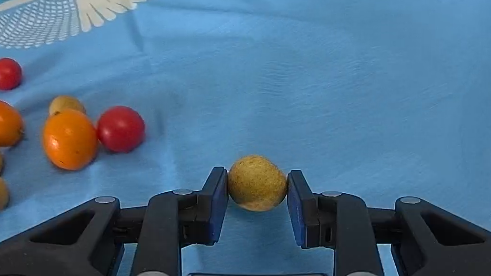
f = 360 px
What width must the gripper clear to close on the yellowish round fruit at 258,182? Answer: around 2.4 cm
